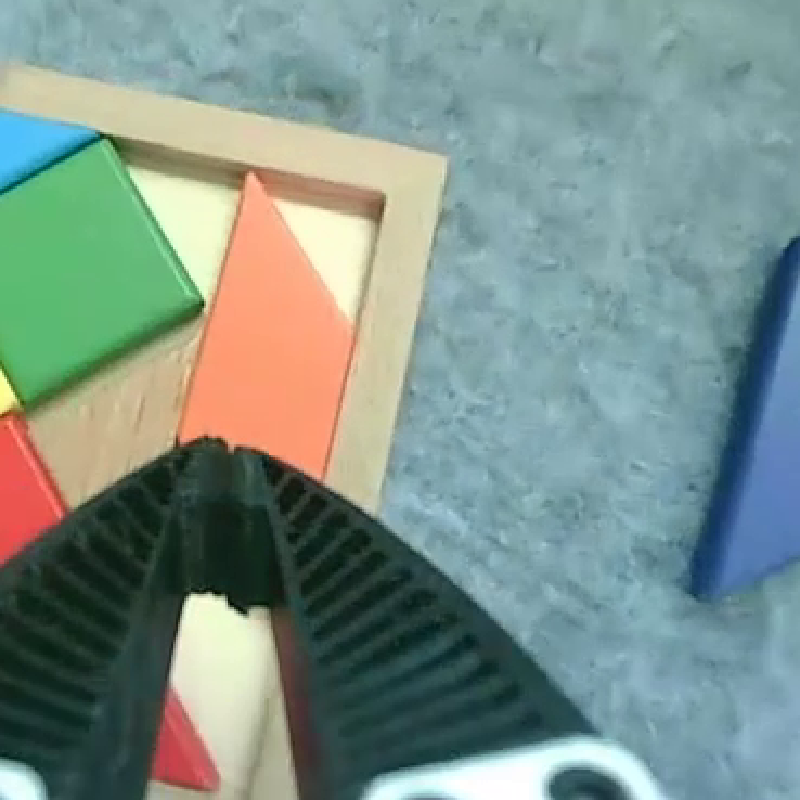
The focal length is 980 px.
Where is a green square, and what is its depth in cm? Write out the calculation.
Pixel: (68, 276)
Endpoints: (19, 185), (114, 356)
Apparent span = √((114 - 19)² + (356 - 185)²) = 196 px
Real span ≈ 3.5 cm
Distance = focal length × real span / apparent span = 980 × 3.5 / 196 = 17.5 cm
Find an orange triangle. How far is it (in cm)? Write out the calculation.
Pixel: (265, 389)
Endpoints: (213, 306), (351, 344)
Apparent span = √((351 - 213)² + (344 - 306)²) = 143 px
Real span ≈ 2.5 cm
Distance = focal length × real span / apparent span = 980 × 2.5 / 143 = 17.1 cm
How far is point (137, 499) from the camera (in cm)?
11.2
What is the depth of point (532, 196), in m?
0.183
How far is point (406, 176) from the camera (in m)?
0.175
